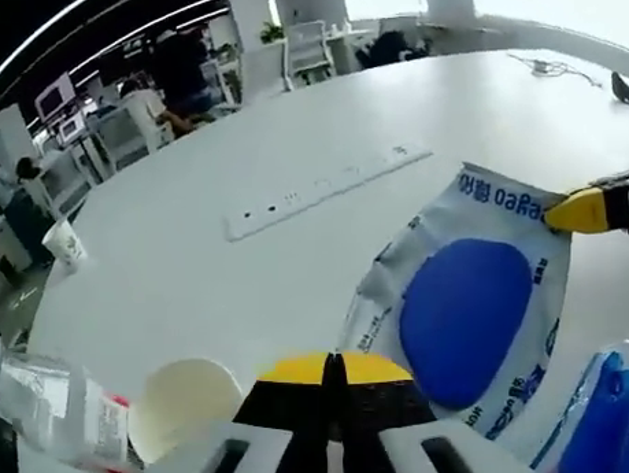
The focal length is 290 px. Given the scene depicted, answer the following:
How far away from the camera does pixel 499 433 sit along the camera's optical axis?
0.121 m

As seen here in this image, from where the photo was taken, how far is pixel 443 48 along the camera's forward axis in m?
1.934

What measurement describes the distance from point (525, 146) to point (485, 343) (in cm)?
35.1

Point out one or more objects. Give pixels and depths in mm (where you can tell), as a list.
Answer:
- cable [551,66]
- clear plastic bottle [65,410]
- white table [270,152]: 495 mm
- blue packet [613,433]
- paper cup [184,402]: 125 mm

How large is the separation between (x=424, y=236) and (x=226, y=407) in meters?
0.164

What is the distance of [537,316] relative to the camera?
140 mm

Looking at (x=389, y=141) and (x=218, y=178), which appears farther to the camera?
(x=218, y=178)

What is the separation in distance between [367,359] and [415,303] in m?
0.071

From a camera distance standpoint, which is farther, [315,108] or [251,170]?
[315,108]

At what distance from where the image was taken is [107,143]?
1903mm

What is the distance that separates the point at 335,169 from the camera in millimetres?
399

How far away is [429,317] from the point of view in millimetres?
150

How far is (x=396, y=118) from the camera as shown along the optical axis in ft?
1.600

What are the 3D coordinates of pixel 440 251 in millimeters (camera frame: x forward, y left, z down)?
(183, -85, 11)

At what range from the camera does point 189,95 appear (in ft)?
6.766

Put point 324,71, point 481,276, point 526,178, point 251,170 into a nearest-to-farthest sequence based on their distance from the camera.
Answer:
point 481,276 → point 526,178 → point 251,170 → point 324,71

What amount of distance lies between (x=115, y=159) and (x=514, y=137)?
103.90 inches

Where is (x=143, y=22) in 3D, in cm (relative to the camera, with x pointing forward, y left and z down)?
(321.7, 292.4, -354.0)
